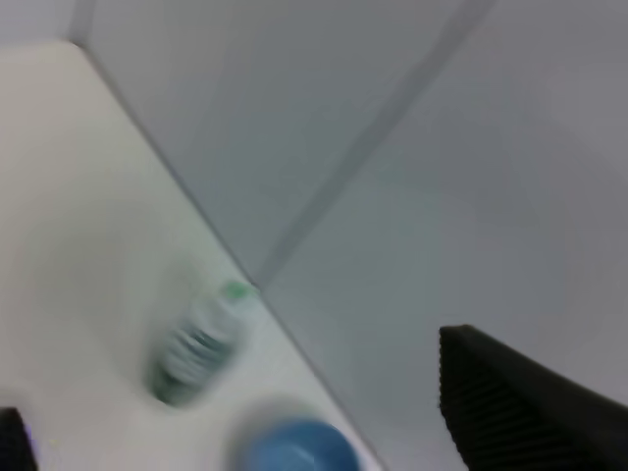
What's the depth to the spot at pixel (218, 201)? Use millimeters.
680 mm

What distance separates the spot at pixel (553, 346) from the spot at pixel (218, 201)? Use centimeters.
38.8 cm

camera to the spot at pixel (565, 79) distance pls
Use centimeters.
38.8 cm

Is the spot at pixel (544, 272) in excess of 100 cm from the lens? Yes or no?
no

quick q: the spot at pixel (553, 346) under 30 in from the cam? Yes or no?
yes

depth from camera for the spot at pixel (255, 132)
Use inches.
24.6 in

